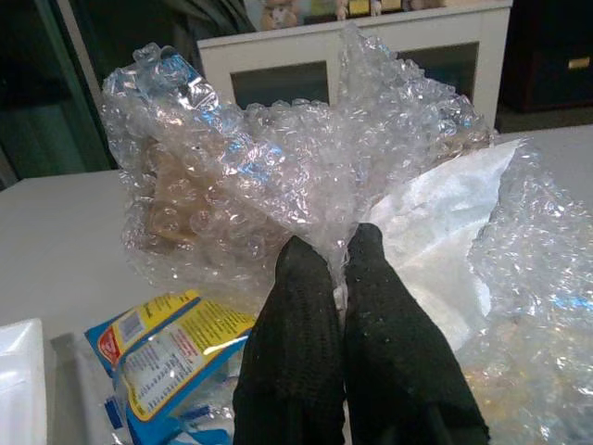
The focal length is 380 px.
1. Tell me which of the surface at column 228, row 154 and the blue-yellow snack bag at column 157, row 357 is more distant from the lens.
I'd go with the blue-yellow snack bag at column 157, row 357.
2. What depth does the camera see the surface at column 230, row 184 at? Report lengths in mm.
96 millimeters from the camera.
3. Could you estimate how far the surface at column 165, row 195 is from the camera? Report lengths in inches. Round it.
The camera is 4 inches from the surface at column 165, row 195.
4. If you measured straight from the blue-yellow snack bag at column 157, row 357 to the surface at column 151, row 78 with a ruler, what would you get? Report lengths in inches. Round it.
About 7 inches apart.
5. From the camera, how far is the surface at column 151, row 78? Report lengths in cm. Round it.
10 centimeters from the camera.
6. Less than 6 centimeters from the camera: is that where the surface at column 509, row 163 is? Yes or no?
No.
